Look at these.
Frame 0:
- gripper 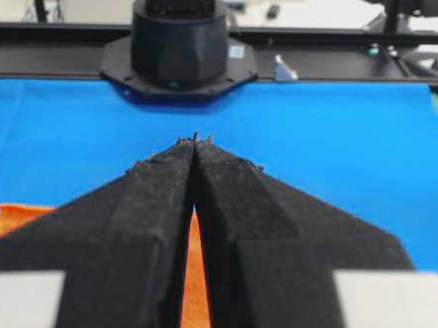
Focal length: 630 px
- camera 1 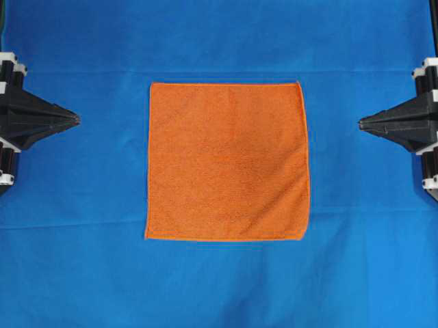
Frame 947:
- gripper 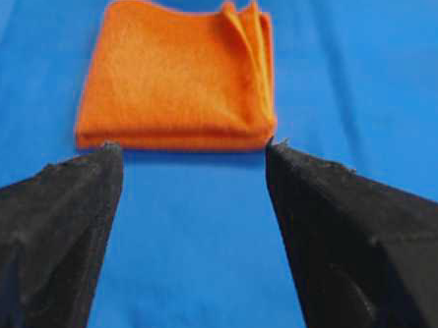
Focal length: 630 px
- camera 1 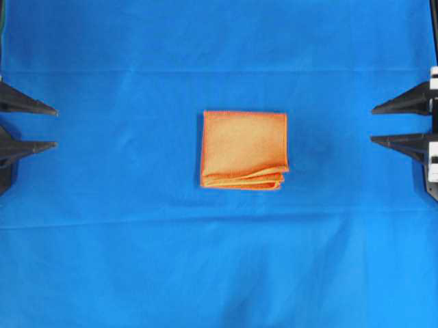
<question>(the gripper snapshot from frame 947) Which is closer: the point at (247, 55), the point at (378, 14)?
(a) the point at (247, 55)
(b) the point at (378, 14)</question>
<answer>a</answer>
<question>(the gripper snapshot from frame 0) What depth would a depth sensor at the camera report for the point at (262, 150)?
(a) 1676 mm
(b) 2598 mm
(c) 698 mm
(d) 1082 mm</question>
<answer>c</answer>
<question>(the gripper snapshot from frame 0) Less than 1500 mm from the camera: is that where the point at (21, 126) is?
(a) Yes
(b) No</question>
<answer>a</answer>
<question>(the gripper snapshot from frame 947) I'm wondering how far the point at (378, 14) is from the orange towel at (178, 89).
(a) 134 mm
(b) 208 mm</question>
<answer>b</answer>
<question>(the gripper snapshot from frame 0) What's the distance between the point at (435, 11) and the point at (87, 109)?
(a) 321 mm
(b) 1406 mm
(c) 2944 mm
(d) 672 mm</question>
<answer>b</answer>
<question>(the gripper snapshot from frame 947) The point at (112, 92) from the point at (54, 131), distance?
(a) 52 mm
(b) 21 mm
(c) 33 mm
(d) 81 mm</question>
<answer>a</answer>
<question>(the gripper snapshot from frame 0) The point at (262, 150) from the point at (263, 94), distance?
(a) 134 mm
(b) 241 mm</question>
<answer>a</answer>
